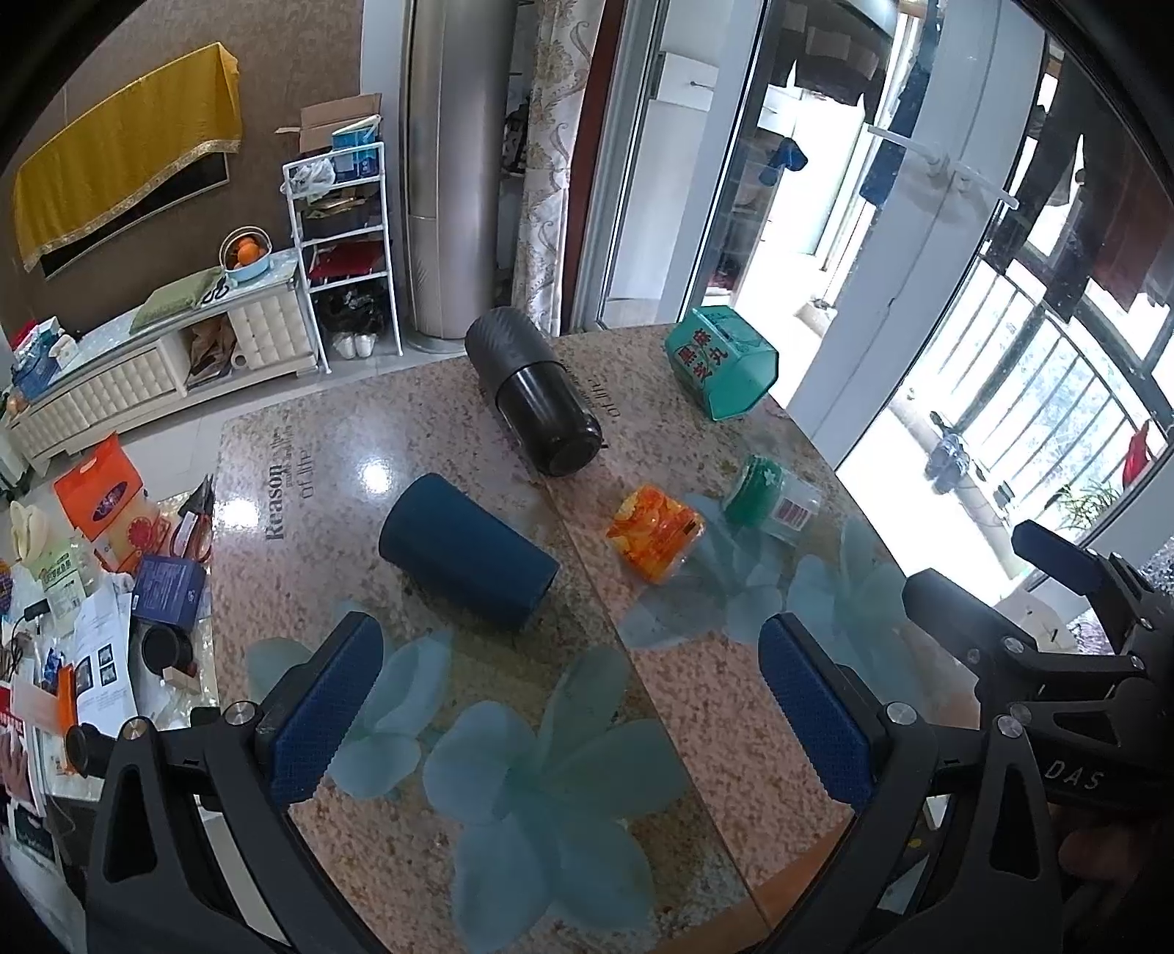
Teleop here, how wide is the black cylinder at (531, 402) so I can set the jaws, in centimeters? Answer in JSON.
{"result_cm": 7.3}

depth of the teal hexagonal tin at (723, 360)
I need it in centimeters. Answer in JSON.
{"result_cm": 42.8}

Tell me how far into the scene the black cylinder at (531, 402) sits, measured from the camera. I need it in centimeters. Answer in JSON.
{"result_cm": 38.1}

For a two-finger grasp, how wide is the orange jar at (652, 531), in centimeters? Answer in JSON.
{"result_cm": 5.8}

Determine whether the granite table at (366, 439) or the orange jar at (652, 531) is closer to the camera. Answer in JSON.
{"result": "orange jar"}

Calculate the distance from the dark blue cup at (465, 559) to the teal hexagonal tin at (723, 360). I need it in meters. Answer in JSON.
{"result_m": 0.316}

